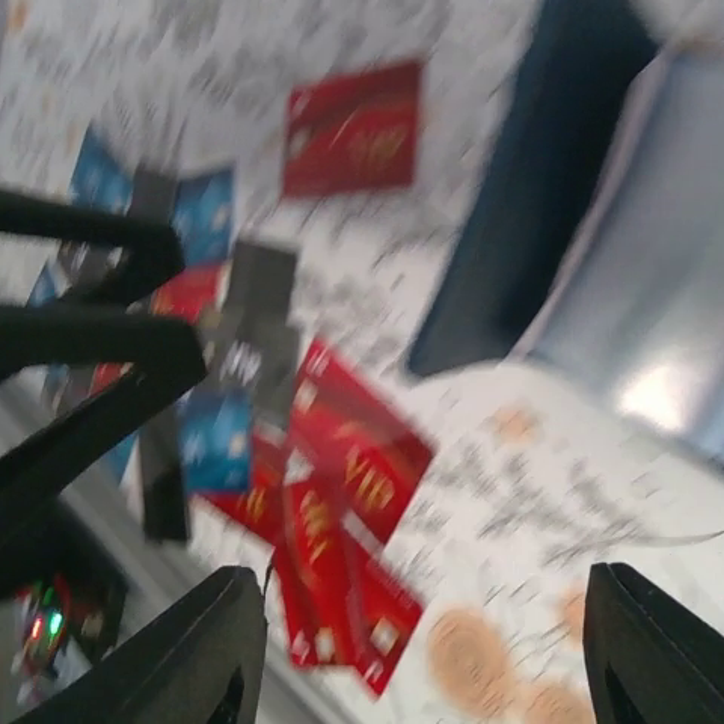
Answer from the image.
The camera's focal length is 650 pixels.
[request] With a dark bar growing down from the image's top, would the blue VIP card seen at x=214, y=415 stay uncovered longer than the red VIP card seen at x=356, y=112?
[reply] yes
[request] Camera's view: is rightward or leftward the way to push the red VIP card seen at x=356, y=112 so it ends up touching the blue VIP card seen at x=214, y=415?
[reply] leftward
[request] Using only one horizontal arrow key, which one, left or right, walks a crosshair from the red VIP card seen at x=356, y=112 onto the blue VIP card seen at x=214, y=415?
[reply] left
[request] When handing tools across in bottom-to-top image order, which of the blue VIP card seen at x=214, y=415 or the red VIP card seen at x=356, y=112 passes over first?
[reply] the blue VIP card
